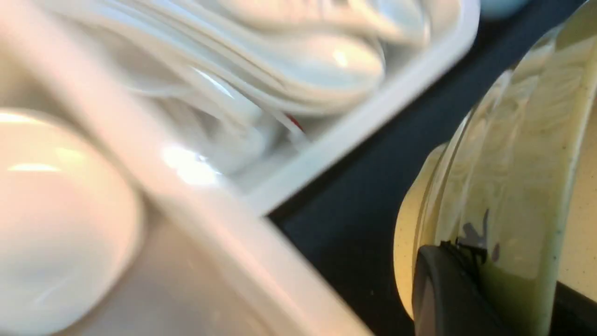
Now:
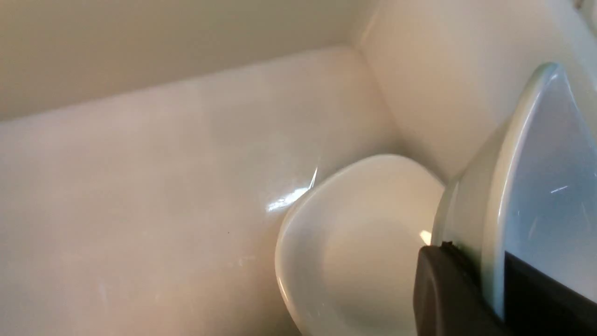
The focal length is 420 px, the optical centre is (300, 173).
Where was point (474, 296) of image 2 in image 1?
on the gripper
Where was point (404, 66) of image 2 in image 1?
out of view
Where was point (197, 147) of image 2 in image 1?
out of view
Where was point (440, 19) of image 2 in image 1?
out of view
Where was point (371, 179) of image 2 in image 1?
out of view
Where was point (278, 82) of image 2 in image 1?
out of view
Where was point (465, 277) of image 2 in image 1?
on the gripper
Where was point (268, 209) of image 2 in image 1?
out of view
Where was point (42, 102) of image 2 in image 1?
out of view
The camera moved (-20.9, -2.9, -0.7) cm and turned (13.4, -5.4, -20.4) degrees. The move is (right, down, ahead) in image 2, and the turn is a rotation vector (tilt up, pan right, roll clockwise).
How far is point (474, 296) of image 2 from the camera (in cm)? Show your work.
Match in image 1: it moves with the camera, so can't triangulate
Estimated depth ≈ 8.8 cm
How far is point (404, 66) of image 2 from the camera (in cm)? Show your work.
Match in image 1: out of view, so can't triangulate
Estimated depth ≈ 29.1 cm
